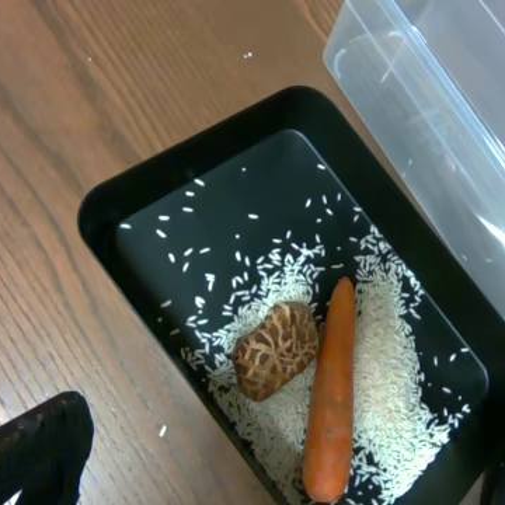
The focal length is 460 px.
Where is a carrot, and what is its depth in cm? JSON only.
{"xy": [330, 420], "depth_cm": 26.8}
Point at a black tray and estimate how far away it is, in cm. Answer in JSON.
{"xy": [291, 133], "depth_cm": 34.7}
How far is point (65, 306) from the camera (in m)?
0.270
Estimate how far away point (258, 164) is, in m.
0.332
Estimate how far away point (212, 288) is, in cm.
29.5
